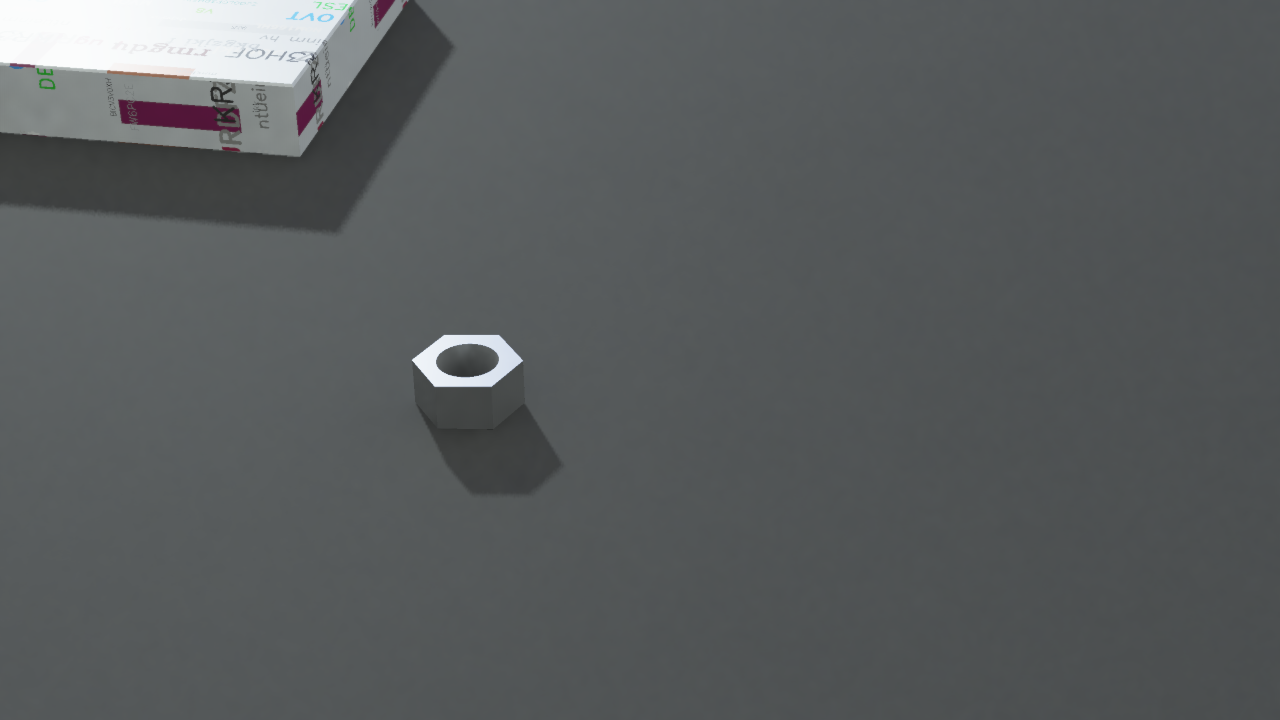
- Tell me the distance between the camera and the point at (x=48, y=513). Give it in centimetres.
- Approx. 56.8 cm.
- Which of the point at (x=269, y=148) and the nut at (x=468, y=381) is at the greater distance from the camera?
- The point at (x=269, y=148).
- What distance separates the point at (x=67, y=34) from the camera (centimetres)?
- Approx. 75.3 cm.
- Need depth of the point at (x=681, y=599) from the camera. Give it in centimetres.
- Approx. 53.6 cm.
